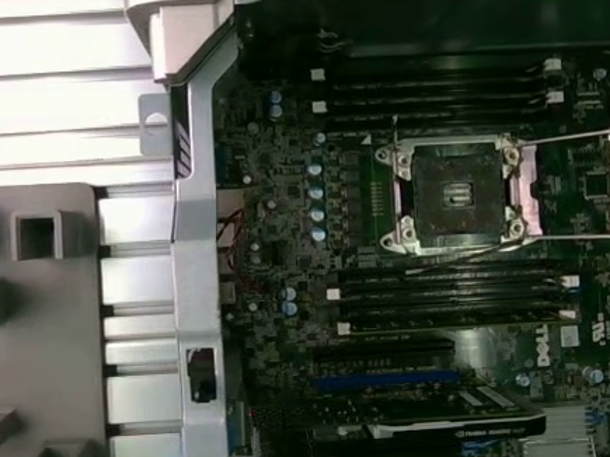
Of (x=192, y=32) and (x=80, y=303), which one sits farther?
(x=80, y=303)

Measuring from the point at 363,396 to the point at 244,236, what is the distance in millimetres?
119

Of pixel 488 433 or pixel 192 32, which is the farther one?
pixel 488 433

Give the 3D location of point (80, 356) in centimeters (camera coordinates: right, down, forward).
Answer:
(-14.7, 8.5, 35.5)

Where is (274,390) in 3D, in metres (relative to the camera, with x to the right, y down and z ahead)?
(-0.020, 0.102, 0.354)

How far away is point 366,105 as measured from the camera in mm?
358

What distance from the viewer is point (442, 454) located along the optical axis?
36.3 centimetres

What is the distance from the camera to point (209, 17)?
204mm

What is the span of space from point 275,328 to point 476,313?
0.128m

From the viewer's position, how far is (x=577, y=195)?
378 millimetres

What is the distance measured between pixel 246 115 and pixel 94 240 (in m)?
0.129

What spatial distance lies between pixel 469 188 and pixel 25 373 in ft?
1.022

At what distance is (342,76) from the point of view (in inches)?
13.99

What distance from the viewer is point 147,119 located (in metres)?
0.215

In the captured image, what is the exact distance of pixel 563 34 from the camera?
0.351m

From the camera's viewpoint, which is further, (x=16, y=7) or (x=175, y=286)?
(x=16, y=7)

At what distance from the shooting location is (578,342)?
0.378 m
